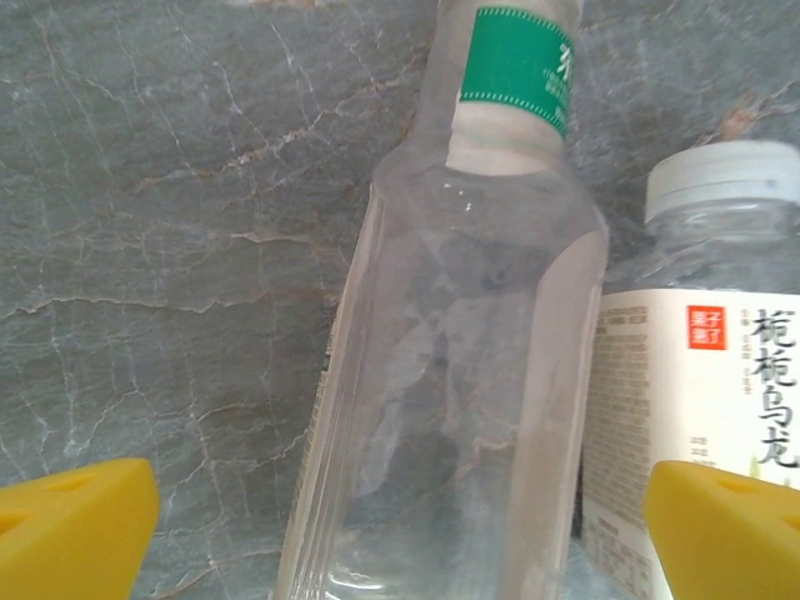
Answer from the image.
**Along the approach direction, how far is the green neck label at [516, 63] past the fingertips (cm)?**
~6.3 cm.

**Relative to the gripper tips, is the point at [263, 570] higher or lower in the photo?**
Lower.

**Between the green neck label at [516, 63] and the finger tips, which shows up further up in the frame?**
The green neck label at [516, 63].

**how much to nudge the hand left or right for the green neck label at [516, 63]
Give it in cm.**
Right 2.8 cm.

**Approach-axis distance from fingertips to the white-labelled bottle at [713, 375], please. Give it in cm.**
~3.2 cm.

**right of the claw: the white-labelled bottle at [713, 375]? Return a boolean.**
True

